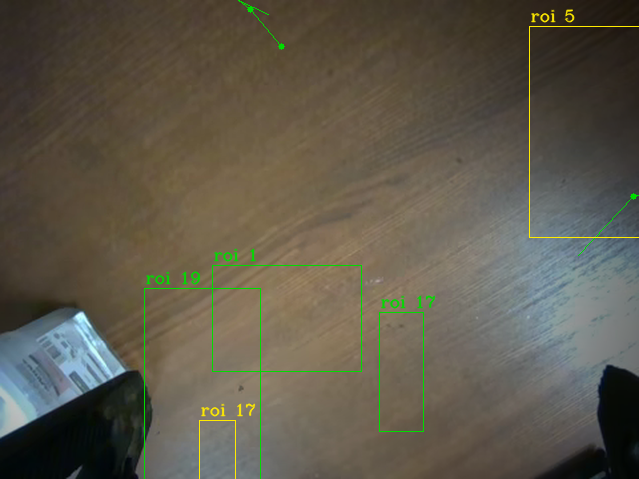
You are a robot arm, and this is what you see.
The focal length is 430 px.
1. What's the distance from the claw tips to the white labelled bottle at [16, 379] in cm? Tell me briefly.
28.2 cm away.
